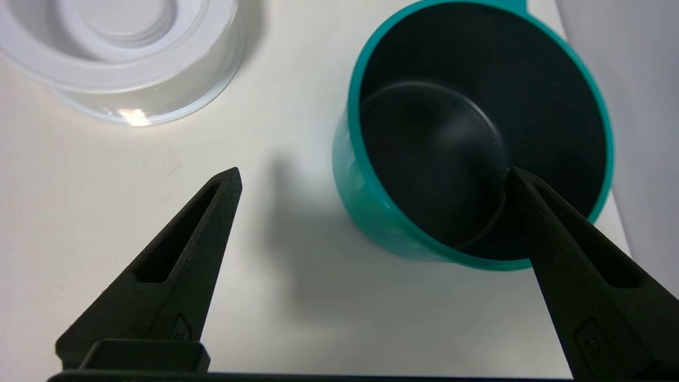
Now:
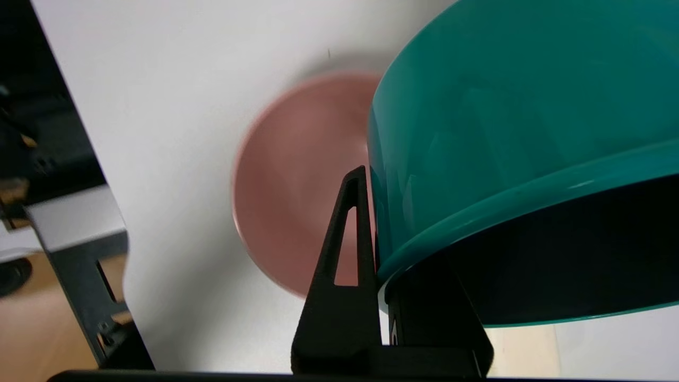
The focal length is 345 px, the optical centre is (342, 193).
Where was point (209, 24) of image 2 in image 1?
out of view
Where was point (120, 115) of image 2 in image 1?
out of view
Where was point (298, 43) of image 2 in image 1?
out of view
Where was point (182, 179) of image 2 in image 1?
out of view
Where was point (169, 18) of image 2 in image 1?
out of view
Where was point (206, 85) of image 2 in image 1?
out of view
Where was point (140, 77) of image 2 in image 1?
out of view
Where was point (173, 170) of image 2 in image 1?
out of view
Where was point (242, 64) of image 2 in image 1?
out of view
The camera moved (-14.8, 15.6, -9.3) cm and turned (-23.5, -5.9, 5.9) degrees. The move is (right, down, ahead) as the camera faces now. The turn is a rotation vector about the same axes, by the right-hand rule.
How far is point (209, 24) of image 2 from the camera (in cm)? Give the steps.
In image 1: out of view, so can't triangulate
Depth ≈ 25.9 cm
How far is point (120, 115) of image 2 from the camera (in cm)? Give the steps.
In image 1: out of view, so can't triangulate
Depth ≈ 26.4 cm
